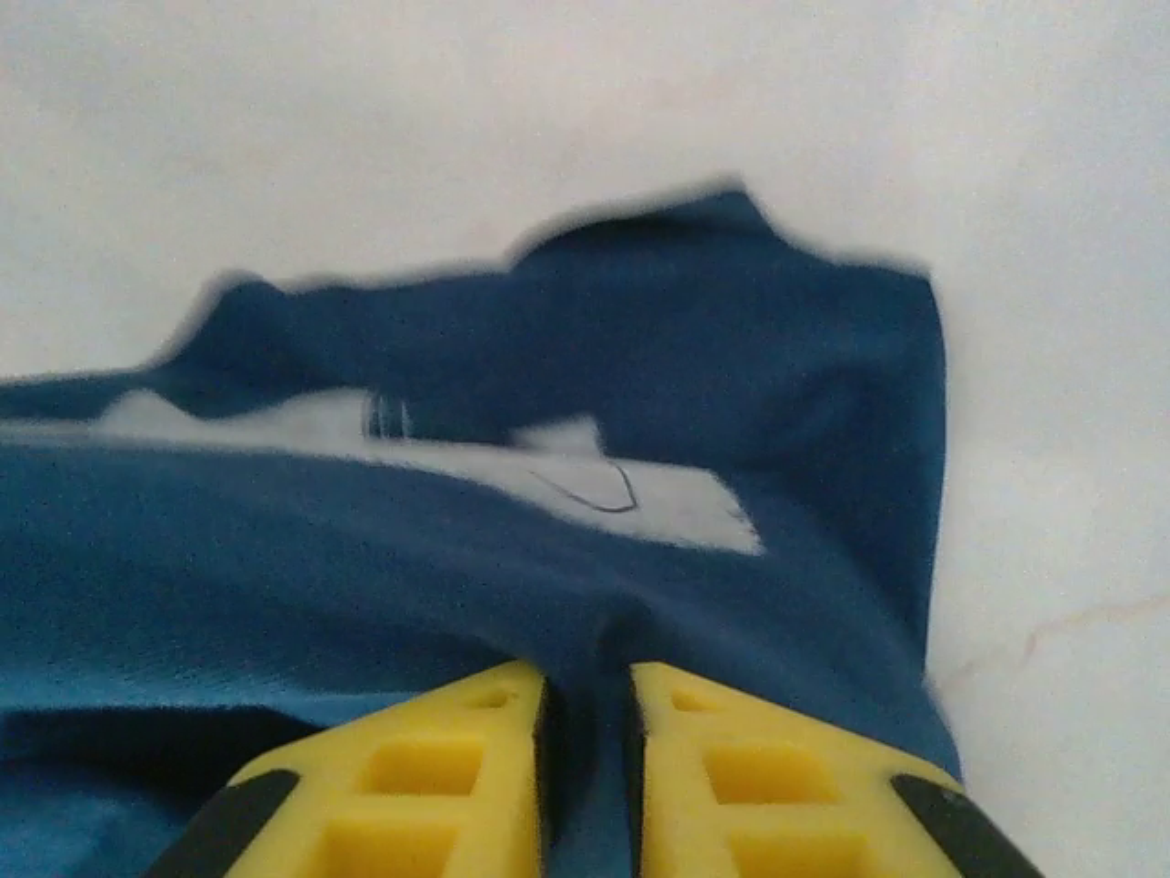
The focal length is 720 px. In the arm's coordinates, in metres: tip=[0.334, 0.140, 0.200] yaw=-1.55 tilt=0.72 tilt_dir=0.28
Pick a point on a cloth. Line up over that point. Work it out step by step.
Cloth: at (644, 443)
Going straight down, the gripper lands at: (696, 638)
Offset right in the picture ~ -0.015 m
Offset up in the picture ~ 0.067 m
Picture right, in the arm's axes = (cos(yaw), sin(yaw)) = (cos(-1.55), sin(-1.55)) = (0.021, -1.000)
Picture up, in the arm's axes = (-sin(yaw), cos(yaw)) = (1.000, 0.021)
Move = offset right * picture right + offset up * picture up = -0.015 * (0.021, -1.000) + 0.067 * (1.000, 0.021) = (0.067, 0.016) m
New position = tip + move = (0.334, 0.140) + (0.067, 0.016) = (0.401, 0.156) m
Distance to move = sqrt(0.067**2 + 0.016**2) = 0.069 m
Lined up before the move (within 0.02 m)? 0.069 >= 0.02, so no
